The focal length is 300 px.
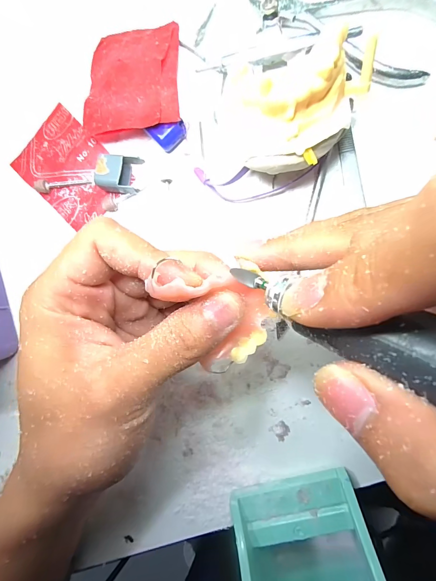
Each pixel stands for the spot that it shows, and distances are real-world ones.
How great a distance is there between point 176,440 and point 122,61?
0.26 m

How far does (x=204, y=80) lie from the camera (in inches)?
7.83

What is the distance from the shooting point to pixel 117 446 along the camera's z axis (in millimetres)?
105

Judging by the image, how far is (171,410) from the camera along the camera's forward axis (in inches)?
8.20

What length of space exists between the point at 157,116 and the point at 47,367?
0.17 m

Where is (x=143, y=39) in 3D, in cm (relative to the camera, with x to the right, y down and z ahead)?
(-5.2, -17.3, 20.6)

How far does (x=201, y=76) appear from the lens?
199mm

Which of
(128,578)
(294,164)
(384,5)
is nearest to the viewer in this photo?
(294,164)

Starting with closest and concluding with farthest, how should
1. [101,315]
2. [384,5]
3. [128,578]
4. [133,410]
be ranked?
[133,410]
[101,315]
[384,5]
[128,578]

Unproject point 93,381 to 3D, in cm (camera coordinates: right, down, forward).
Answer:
(-4.2, 3.1, 10.1)

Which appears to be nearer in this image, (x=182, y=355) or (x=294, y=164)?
(x=182, y=355)

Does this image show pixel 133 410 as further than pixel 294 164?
No

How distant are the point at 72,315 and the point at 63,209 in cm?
13.9

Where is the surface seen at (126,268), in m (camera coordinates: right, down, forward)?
(-0.035, -0.008, 0.114)

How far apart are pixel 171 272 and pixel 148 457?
6.38 inches

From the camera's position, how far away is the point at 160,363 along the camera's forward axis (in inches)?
4.32

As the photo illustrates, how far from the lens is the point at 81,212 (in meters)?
0.22

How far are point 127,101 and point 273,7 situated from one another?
0.10m

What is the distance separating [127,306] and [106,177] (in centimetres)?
10.9

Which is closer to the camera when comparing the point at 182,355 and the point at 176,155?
the point at 182,355

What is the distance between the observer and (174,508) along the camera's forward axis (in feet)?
0.69

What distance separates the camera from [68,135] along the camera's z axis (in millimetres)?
219

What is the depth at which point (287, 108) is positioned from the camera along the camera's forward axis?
140mm
